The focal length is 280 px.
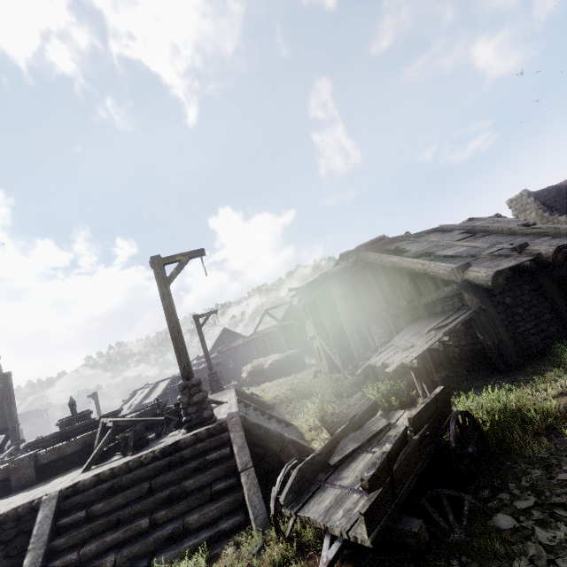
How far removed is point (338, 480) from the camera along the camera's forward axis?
4242mm

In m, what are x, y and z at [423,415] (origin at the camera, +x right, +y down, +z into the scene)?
(2.11, 2.01, 4.30)

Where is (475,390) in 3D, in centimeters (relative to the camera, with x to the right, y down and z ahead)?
(503, 280, 744)

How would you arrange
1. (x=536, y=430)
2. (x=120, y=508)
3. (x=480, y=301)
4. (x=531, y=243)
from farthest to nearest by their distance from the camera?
(x=531, y=243) → (x=480, y=301) → (x=120, y=508) → (x=536, y=430)

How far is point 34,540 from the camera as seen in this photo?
4.94m

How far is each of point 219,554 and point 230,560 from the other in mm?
451

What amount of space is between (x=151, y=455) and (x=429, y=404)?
18.5 ft

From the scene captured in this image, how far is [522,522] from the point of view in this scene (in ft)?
10.6

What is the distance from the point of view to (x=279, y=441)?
6598 mm

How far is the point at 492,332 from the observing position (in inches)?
327

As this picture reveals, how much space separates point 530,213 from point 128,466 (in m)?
32.0

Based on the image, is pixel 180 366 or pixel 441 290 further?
pixel 441 290

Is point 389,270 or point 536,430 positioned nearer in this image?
point 536,430

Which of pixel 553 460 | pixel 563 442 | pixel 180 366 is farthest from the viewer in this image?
pixel 180 366

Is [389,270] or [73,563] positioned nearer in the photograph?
[73,563]

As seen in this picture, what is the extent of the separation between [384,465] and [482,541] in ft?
3.86

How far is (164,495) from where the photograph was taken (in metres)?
5.41

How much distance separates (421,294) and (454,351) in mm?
2297

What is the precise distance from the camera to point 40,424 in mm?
58656

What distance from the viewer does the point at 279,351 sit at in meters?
36.0

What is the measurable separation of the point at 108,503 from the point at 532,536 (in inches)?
260

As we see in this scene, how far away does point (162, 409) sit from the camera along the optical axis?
403 inches

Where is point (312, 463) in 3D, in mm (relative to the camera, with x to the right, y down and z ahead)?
(466, 2919, 4590)
